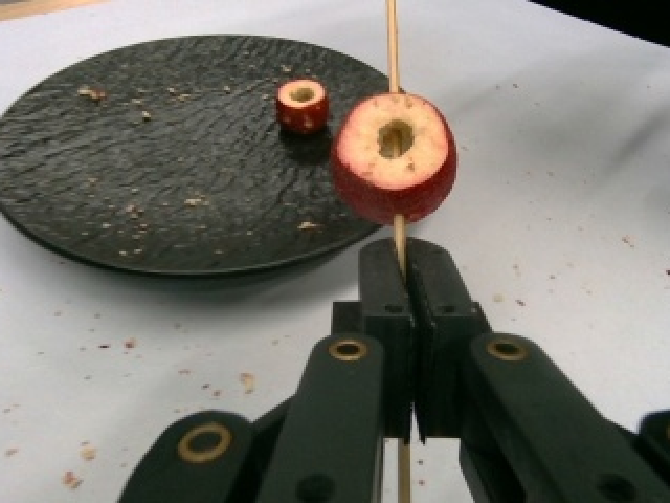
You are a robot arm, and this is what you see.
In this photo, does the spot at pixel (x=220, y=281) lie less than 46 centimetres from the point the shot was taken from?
yes

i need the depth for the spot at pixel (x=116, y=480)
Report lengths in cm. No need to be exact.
14 centimetres or so.

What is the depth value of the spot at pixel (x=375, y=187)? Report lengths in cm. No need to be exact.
Roughly 9 centimetres from the viewpoint.

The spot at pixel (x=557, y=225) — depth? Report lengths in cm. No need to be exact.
Maybe 23 centimetres.

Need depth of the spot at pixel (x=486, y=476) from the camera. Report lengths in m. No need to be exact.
It's about 0.07 metres away.

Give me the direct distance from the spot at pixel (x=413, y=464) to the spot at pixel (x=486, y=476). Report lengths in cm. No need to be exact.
Straight line: 8 centimetres.

